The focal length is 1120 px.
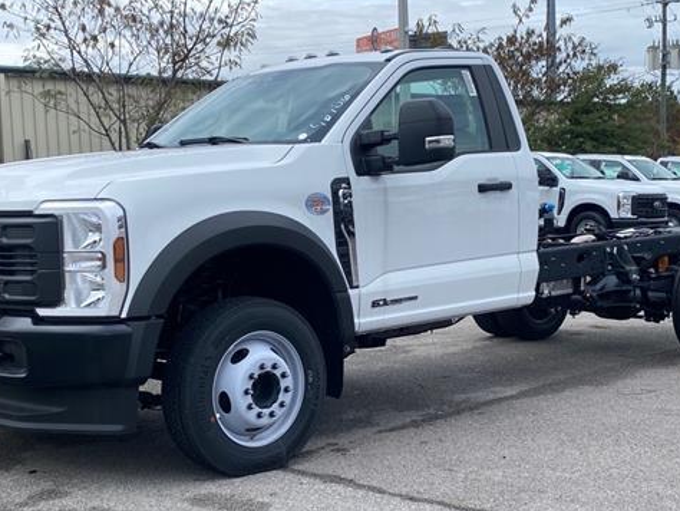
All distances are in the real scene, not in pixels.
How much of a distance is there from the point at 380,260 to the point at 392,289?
0.19 metres

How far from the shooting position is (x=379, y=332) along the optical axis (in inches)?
257

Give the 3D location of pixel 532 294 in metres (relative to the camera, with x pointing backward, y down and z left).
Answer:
(-7.36, 0.26, -1.27)

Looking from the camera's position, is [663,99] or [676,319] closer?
[676,319]

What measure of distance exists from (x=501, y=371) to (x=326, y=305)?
2.99 meters

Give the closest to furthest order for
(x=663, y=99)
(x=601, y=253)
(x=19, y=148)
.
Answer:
(x=601, y=253) < (x=19, y=148) < (x=663, y=99)

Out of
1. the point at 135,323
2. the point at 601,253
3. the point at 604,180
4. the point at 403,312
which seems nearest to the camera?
the point at 135,323

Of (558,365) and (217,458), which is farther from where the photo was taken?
(558,365)

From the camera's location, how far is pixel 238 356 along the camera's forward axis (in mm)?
5808

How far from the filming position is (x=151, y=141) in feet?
23.2

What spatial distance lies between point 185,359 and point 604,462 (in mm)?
2261

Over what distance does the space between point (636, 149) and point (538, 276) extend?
26.6 m

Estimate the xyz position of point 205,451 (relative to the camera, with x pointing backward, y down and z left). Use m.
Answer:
(-5.58, 0.98, 0.67)

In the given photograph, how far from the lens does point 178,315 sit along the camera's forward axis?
234 inches

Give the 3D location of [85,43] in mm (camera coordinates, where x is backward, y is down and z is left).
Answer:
(-18131, -3395, 4088)

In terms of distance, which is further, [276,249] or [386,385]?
[386,385]

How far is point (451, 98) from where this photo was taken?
23.0 ft

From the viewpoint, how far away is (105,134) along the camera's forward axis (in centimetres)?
1958

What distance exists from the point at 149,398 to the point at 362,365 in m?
3.62

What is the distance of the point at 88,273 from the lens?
5.24m

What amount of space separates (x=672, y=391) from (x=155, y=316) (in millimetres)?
4032

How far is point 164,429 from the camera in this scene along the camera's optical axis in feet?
23.1

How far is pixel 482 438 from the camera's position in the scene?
652cm
